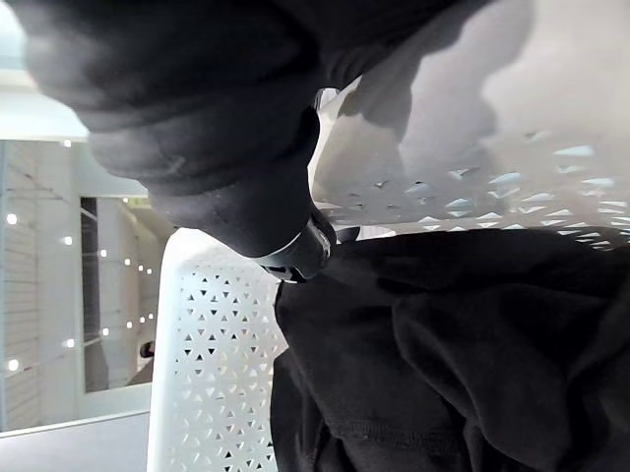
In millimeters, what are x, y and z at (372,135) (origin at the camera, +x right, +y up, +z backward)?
(15, 26, -70)

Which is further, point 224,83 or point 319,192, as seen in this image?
point 319,192

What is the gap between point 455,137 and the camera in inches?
2.47

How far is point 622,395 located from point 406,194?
0.311ft

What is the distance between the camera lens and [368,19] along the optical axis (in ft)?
0.15

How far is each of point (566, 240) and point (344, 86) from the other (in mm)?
109

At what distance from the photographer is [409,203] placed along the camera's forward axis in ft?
0.29

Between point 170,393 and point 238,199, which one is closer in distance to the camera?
point 238,199

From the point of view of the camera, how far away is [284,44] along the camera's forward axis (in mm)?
44

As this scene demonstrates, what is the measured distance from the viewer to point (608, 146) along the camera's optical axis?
59mm

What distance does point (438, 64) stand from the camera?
52 mm

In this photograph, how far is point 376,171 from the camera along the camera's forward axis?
0.08 metres

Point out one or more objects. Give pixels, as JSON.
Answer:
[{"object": "black cloth", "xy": [443, 353]}]

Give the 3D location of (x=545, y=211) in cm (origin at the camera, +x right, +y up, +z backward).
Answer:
(7.4, 1.1, -9.2)

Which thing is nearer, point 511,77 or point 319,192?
point 511,77

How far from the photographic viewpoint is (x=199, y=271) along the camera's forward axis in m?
0.22

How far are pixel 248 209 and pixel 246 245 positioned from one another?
0.01 m
